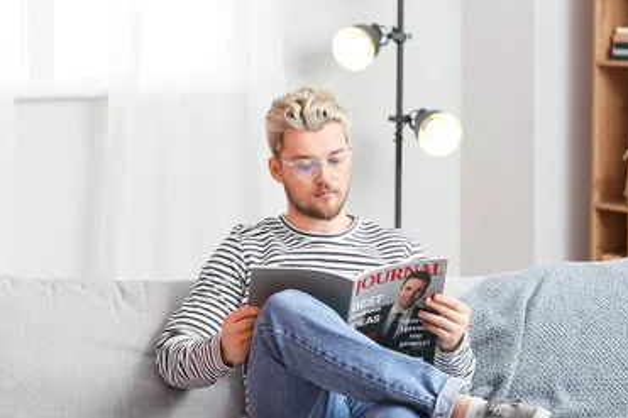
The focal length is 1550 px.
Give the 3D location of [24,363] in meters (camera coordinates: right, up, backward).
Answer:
(-0.56, -0.30, -2.99)

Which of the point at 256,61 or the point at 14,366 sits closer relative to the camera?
the point at 14,366

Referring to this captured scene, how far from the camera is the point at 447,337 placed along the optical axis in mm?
2802

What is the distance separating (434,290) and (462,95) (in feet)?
9.57

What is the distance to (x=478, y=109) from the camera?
554cm

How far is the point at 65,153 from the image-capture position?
5203mm

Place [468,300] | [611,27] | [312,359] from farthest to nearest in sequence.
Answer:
[611,27]
[468,300]
[312,359]

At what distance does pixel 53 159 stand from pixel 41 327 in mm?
2227

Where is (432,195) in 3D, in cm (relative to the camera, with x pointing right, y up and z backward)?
(43, 5, -567)

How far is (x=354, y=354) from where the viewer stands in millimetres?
2662

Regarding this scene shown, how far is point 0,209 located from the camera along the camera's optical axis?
16.7ft

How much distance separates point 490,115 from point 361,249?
2547mm

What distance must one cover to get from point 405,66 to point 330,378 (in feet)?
9.94

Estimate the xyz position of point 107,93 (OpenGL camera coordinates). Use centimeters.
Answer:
(-69, 39, -520)

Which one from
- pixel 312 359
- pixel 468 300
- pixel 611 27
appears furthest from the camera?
pixel 611 27

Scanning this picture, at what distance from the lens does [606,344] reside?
314 centimetres

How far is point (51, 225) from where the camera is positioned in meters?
5.21

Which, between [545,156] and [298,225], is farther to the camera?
[545,156]

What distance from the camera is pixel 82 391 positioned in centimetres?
299

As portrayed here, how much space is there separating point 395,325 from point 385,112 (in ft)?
9.23

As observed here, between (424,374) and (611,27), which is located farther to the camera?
(611,27)

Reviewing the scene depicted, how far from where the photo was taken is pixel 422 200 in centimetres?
566

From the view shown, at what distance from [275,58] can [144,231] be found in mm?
743
